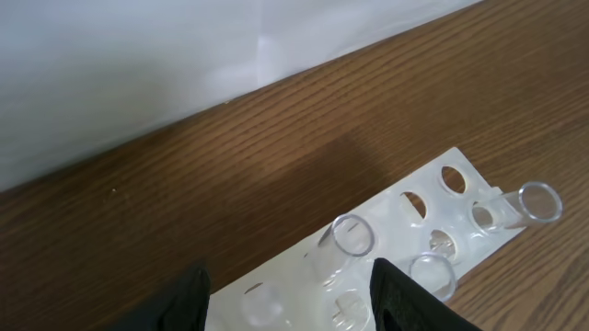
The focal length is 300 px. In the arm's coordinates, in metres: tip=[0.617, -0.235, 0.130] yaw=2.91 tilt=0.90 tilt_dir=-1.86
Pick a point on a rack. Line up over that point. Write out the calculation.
Rack: at (404, 229)
Where the gripper would land: (283, 283)
Gap right in the picture ~ 0.059 m
Gap up in the picture ~ 0.028 m
Picture right, in the arm's axes = (cos(yaw), sin(yaw)) = (cos(2.91), sin(2.91)) = (-0.973, 0.230)
Picture up, in the arm's axes = (-sin(yaw), cos(yaw)) = (-0.230, -0.973)
Move = gap right * picture right + gap up * picture up = 0.059 * (-0.973, 0.230) + 0.028 * (-0.230, -0.973) = (-0.064, -0.014) m
Target = tip + move = (0.617, -0.235) + (-0.064, -0.014) = (0.553, -0.249) m
Distance to move = sqrt((-0.064)**2 + (-0.014)**2) = 0.066 m
Lined up before moving (within 0.02 m)? 0.066 >= 0.02, so no
